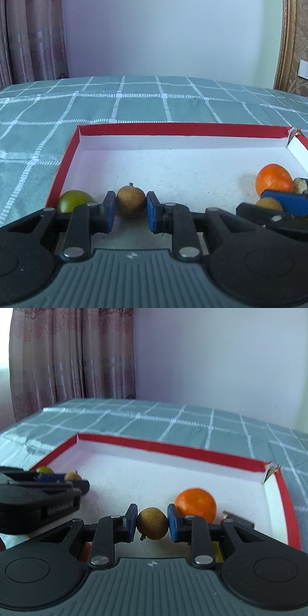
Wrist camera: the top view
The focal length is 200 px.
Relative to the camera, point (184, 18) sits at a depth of 32 inches.
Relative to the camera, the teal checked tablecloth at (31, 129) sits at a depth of 11 inches.
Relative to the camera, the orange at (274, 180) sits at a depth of 7 inches.
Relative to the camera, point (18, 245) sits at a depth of 2 inches.
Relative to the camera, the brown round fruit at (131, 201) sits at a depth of 6 inches.
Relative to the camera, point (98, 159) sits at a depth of 9 inches.
